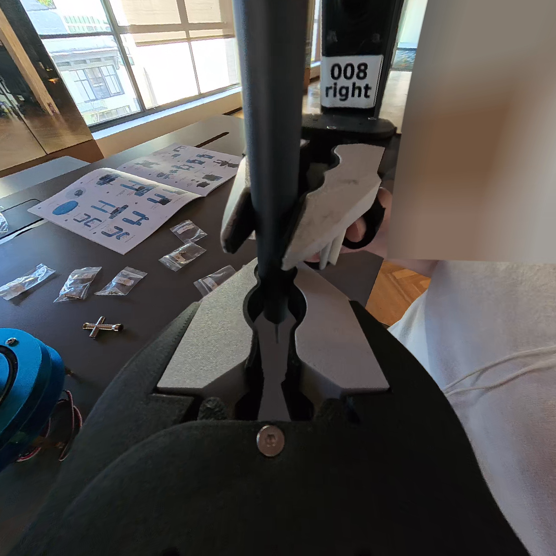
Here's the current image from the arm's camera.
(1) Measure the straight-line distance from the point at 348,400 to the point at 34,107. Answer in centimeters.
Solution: 330.9
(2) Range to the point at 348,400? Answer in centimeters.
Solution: 6.2
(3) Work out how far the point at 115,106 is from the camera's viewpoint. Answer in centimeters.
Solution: 314.2
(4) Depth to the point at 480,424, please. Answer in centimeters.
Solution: 14.5
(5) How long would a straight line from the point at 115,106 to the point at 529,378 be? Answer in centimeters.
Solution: 448.0
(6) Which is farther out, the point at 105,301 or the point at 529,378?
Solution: point at 105,301
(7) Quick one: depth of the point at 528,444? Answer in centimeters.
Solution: 12.0
